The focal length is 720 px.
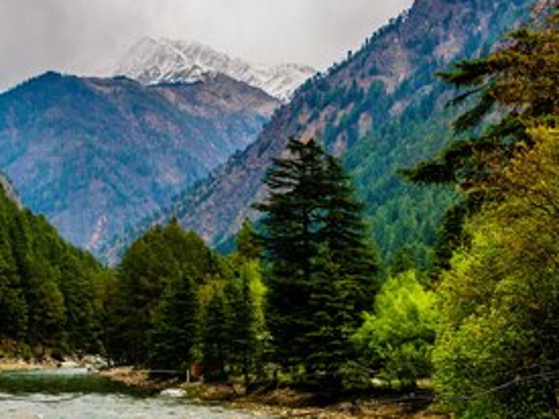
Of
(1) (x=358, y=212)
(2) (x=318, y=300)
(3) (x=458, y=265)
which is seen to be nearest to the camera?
(3) (x=458, y=265)

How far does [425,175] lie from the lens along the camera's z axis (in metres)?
30.0

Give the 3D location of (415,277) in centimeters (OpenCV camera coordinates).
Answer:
(924, 465, 5281)

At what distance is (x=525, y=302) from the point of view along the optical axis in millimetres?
17092

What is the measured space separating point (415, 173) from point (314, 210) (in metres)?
22.5

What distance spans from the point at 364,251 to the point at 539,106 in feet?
99.4

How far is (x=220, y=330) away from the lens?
188 ft

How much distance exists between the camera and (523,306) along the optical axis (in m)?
17.3

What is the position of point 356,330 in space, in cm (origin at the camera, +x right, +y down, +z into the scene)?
(440, 714, 4485)

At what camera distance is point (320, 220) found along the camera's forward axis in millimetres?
51348

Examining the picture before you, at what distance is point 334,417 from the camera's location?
39433mm

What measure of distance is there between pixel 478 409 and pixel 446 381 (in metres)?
1.53

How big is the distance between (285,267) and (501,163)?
29.1 metres

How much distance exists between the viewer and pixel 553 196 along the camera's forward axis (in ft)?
53.4

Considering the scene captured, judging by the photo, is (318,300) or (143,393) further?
(143,393)

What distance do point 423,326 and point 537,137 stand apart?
2464cm

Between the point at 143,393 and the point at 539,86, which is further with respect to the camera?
the point at 143,393

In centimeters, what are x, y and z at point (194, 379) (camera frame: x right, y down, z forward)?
(-750, 1448, 6255)

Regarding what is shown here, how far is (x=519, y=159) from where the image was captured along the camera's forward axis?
18.0 meters

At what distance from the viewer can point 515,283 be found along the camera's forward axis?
16.9 meters

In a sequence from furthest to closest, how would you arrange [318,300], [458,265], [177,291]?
[177,291] > [318,300] > [458,265]

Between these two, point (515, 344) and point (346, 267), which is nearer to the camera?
point (515, 344)

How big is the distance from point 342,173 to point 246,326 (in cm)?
1359
